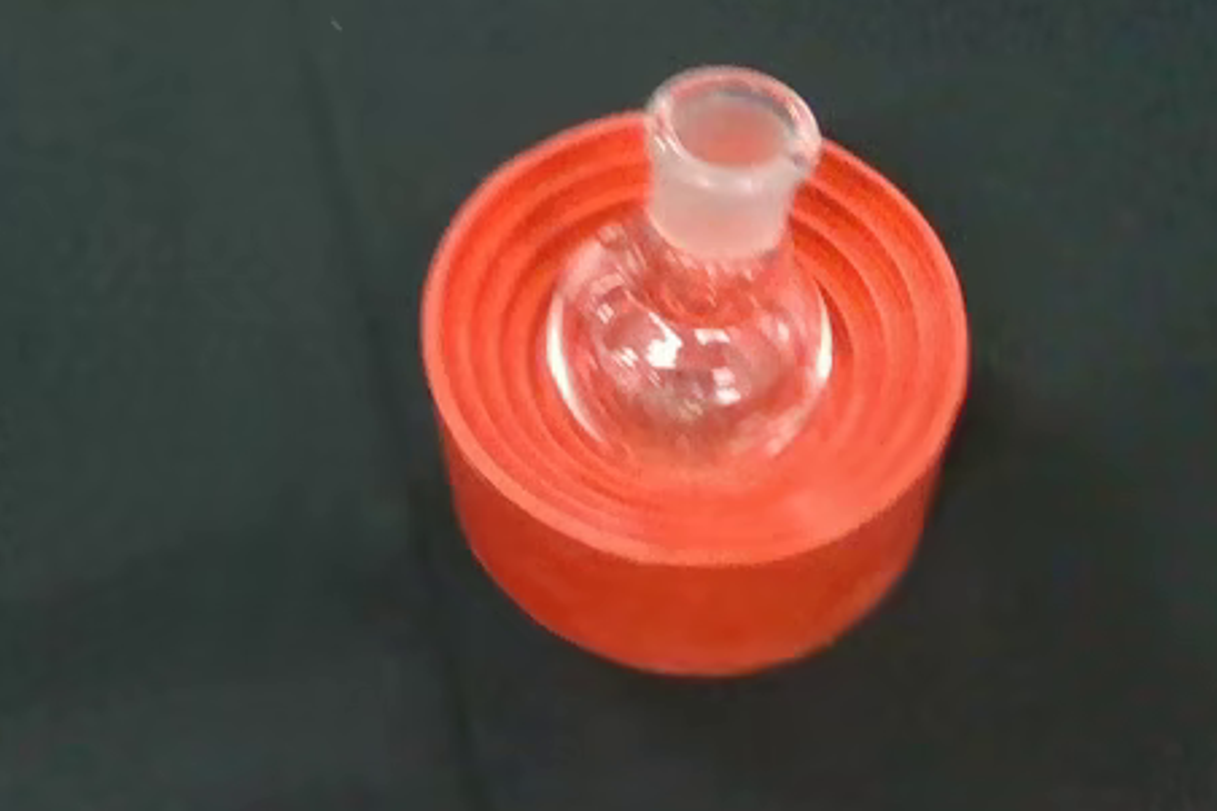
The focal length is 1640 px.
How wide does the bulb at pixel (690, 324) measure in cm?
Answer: 4.4
